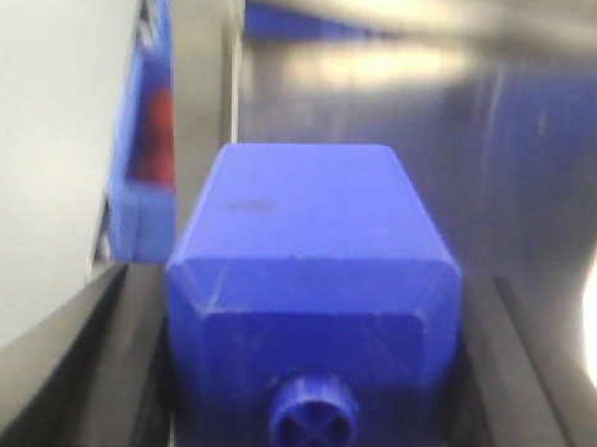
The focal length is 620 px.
The scene depth at pixel column 96, row 30 is 1.760 meters.
Seen from the camera, pixel column 475, row 200 lies at a depth of 0.424 meters.
The direct distance between pixel column 96, row 30 and pixel column 420, row 417 works out to 1.863 meters.
When pixel column 558, row 253 and pixel column 30, row 281 are compared by distance to the camera, the closer is pixel column 558, row 253.
In the depth comparison of pixel column 224, row 71 and pixel column 302, row 369, the closer one is pixel column 302, row 369.
